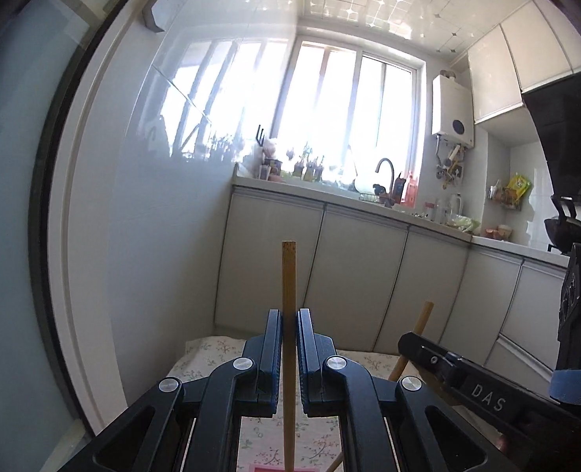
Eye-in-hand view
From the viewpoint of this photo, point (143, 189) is 40.0cm away.
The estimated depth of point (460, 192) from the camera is 150.6cm.
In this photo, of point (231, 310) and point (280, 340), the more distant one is point (231, 310).
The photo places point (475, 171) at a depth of 133.3cm.
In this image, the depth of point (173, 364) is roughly 63.1cm.
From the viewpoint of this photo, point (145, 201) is 41.8cm away.
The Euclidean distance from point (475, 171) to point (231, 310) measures 182.9cm.
